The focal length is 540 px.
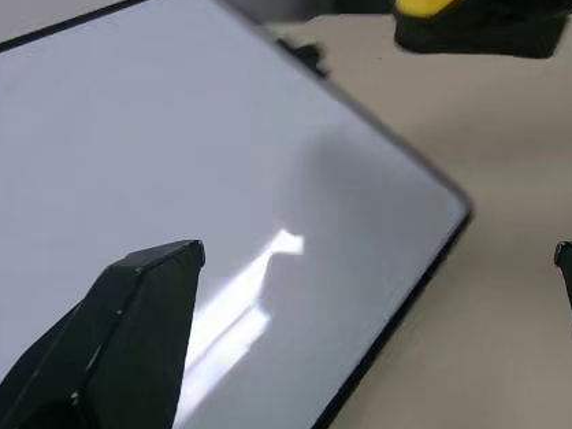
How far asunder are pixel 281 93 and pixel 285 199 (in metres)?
0.065

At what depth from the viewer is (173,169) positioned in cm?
22.7

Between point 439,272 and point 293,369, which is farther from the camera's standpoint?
point 439,272

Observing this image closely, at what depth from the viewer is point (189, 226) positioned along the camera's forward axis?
214 millimetres

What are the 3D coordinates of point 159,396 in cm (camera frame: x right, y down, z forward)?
(-1.8, 2.6, 8.0)

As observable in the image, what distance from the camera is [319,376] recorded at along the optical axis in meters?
0.196

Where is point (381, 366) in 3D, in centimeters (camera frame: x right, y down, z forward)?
(3.7, 5.9, 20.9)

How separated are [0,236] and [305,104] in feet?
0.480

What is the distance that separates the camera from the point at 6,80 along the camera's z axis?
23.0cm

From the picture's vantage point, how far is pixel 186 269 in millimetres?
95

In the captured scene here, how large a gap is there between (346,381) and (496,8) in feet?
0.473

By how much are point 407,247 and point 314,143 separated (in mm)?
66

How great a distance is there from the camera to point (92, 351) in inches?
2.55

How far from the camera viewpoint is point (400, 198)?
9.91 inches

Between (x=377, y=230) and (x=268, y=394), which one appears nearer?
(x=268, y=394)

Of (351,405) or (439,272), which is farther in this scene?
(439,272)

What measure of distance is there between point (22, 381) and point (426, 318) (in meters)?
0.186

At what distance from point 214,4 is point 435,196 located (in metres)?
0.157

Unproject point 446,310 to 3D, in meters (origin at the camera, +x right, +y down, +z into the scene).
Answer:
(0.068, 0.041, 0.227)

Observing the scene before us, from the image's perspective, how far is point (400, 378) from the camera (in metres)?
0.203

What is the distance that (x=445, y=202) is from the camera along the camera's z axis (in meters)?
0.257
